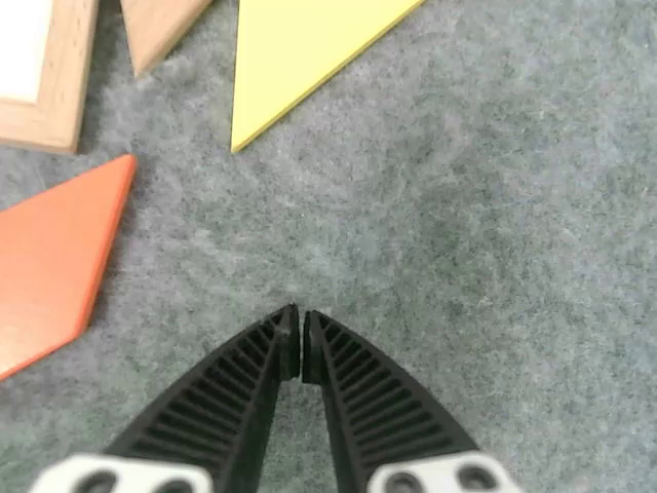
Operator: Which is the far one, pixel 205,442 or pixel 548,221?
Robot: Pixel 548,221.
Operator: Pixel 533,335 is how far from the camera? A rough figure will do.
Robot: 161 millimetres.
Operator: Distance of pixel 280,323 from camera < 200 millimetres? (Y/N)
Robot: Y.
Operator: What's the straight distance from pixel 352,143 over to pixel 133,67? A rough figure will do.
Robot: 66 millimetres.
